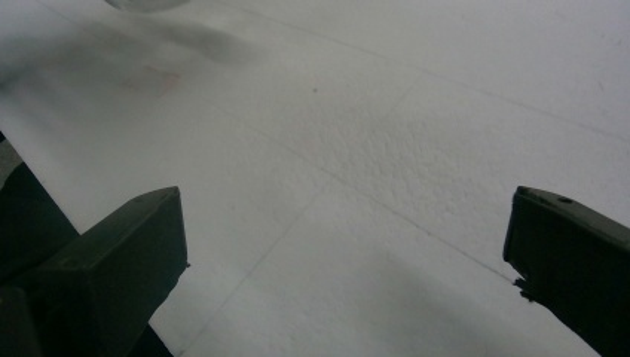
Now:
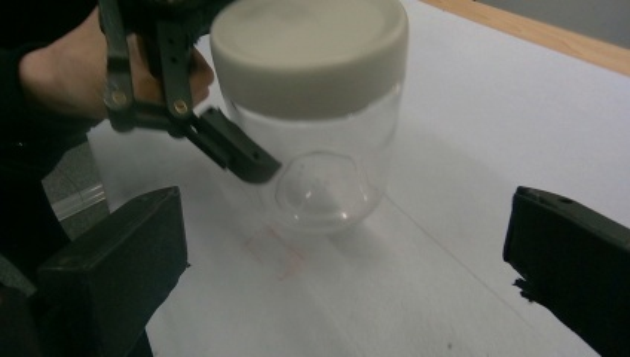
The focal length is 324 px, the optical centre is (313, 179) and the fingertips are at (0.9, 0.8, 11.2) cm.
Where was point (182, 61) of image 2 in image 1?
out of view
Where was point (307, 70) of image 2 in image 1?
out of view
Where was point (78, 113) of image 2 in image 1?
out of view
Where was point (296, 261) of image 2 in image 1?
[173, 79]
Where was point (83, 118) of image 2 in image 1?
out of view
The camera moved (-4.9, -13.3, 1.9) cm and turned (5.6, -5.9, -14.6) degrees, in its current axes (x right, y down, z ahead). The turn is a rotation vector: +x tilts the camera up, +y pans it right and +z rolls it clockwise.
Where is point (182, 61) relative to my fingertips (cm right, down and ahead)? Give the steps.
Match in image 1: out of view, so can't triangulate
Depth ≈ 14.0 cm
Right of the camera = (x - centre x) × depth / focal length = (182 - 313) × 14.0 / 324 = -5.7 cm
Down from the camera = (y - centre y) × depth / focal length = (61 - 179) × 14.0 / 324 = -5.1 cm
Offset = (right, down, depth) - fingertips = (-5.7, -5.1, 14.0) - (0.9, 0.8, 11.2) = (-6.6, -5.9, 2.8) cm
Between the fingers? no
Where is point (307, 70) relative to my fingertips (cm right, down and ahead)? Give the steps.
Match in image 1: out of view, so can't triangulate
Depth ≈ 15.9 cm
Right of the camera = (x - centre x) × depth / focal length = (307 - 313) × 15.9 / 324 = -0.3 cm
Down from the camera = (y - centre y) × depth / focal length = (70 - 179) × 15.9 / 324 = -5.3 cm
Offset = (right, down, depth) - fingertips = (-0.3, -5.3, 15.9) - (0.9, 0.8, 11.2) = (-1.2, -6.1, 4.7) cm
Between the fingers? no
